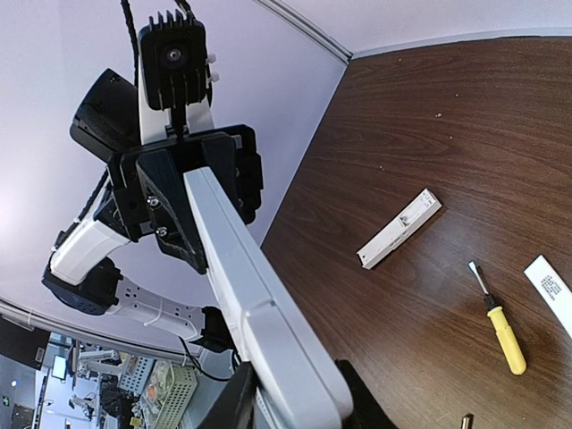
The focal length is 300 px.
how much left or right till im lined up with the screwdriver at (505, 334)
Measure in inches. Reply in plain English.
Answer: The lateral shift required before the jaws line up with the screwdriver at (505, 334) is 9.1in right.
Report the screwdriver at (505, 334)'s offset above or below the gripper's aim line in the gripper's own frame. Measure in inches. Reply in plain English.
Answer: The up/down move of the end effector in its own frame that lines it up with the screwdriver at (505, 334) is 5.3in down.
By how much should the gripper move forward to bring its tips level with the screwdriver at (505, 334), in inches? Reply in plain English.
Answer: Measured along the approach axis, the fingertips are short of the screwdriver at (505, 334) by 4.6in.
